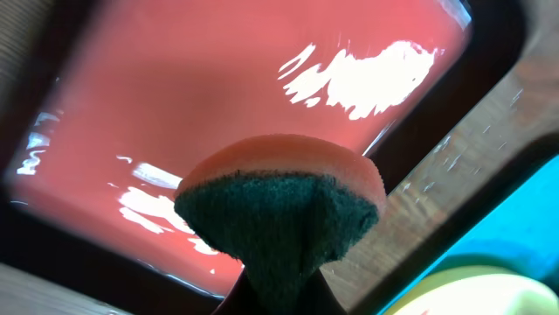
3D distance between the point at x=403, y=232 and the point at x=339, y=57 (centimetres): 14.8
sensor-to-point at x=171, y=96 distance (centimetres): 16.3
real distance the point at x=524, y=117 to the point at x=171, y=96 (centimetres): 23.8
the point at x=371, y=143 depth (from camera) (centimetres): 18.5
